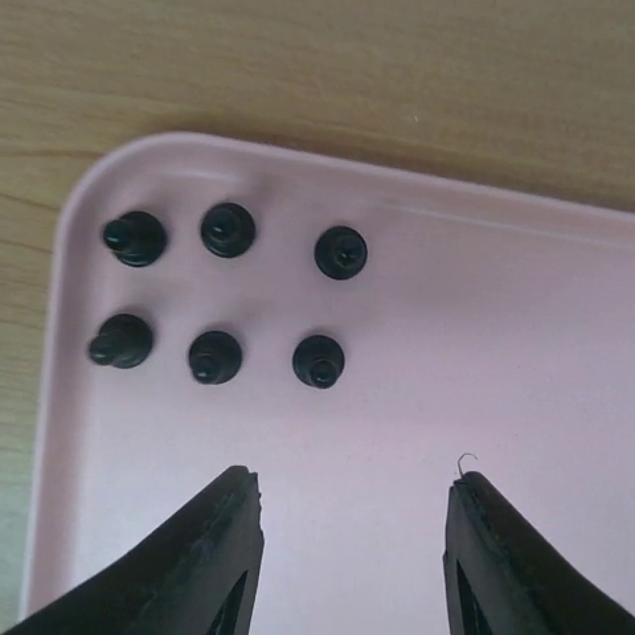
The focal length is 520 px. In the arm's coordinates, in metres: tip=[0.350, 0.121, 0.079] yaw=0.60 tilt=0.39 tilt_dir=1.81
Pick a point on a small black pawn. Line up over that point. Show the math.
Small black pawn: at (122, 344)
Going straight down, the gripper lands at: (331, 407)
Offset right in the picture ≈ -0.056 m
Offset up in the picture ≈ 0.023 m
Picture right, in the arm's axes = (cos(yaw), sin(yaw)) = (cos(0.60), sin(0.60)) = (0.825, 0.565)
Picture up, in the arm's axes = (-sin(yaw), cos(yaw)) = (-0.565, 0.825)
Move = offset right * picture right + offset up * picture up = -0.056 * (0.825, 0.565) + 0.023 * (-0.565, 0.825) = (-0.059, -0.013) m
Target = tip + move = (0.350, 0.121) + (-0.059, -0.013) = (0.291, 0.108) m
Distance to move = sqrt((-0.059)^2 + (-0.013)^2) = 0.060 m
Already lined up (within 0.02 m)? 0.060 >= 0.02, so no
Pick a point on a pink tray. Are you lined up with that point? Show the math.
Pink tray: at (584, 347)
Going straight down, the gripper lands at: (331, 407)
Offset right in the picture ≈ 0.083 m
Offset up in the picture ≈ 0.017 m
Picture right, in the arm's axes = (cos(yaw), sin(yaw)) = (cos(0.60), sin(0.60)) = (0.825, 0.565)
Picture up, in the arm's axes = (-sin(yaw), cos(yaw)) = (-0.565, 0.825)
Move = offset right * picture right + offset up * picture up = 0.083 * (0.825, 0.565) + 0.017 * (-0.565, 0.825) = (0.059, 0.061) m
Target = tip + move = (0.350, 0.121) + (0.059, 0.061) = (0.409, 0.182) m
Distance to move = sqrt(0.059^2 + 0.061^2) = 0.085 m
Lined up (within 0.02 m)? 0.085 >= 0.02, so no
